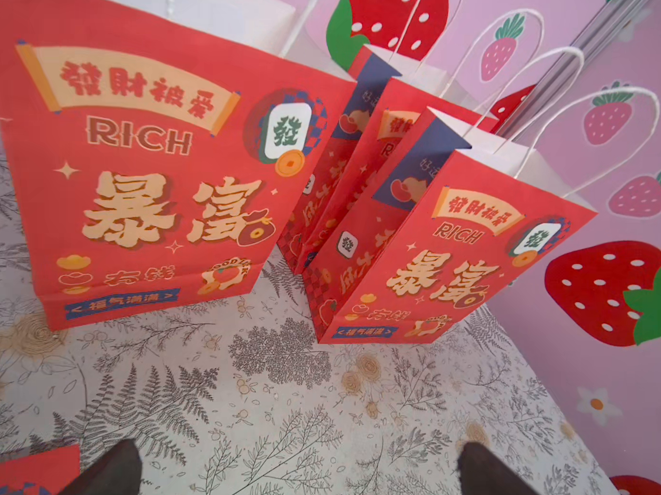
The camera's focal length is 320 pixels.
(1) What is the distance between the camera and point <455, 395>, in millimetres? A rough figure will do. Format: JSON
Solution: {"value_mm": 467}
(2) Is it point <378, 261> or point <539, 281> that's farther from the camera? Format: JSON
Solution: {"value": "point <539, 281>"}
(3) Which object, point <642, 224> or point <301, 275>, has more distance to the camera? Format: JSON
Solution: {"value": "point <642, 224>"}
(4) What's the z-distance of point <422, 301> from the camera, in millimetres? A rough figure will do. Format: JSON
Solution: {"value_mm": 393}
